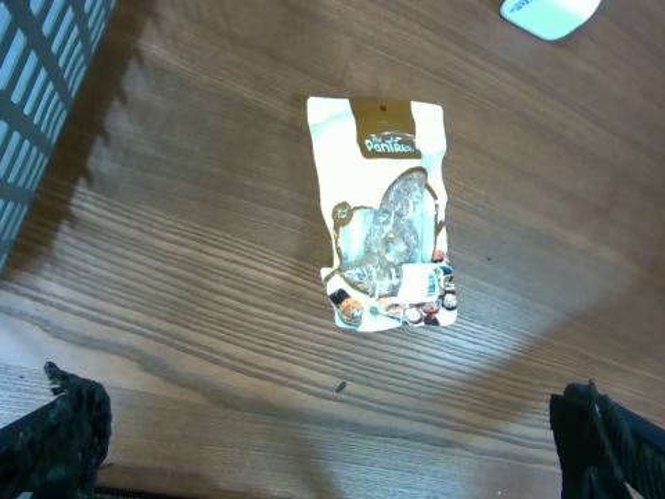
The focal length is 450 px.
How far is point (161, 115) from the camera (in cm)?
38.6
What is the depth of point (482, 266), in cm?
49.8
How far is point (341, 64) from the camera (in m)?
0.440
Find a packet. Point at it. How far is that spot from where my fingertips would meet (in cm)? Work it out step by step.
Where the fingertips would meet: at (329, 409), depth ≈ 9.5 cm
Packet: at (377, 136), depth ≈ 42.8 cm
Ahead = object depth - fingertip depth = 42.8 - 9.5 = 33.3 cm
Right of the fingertips ≈ 4.2 cm
Down from the fingertips ≈ -14.2 cm
Straight-line distance = sqrt(ahead^2 + right^2 + down^2) = sqrt(33.3^2 + 4.2^2 + (-14.2)^2) = 36.4 cm
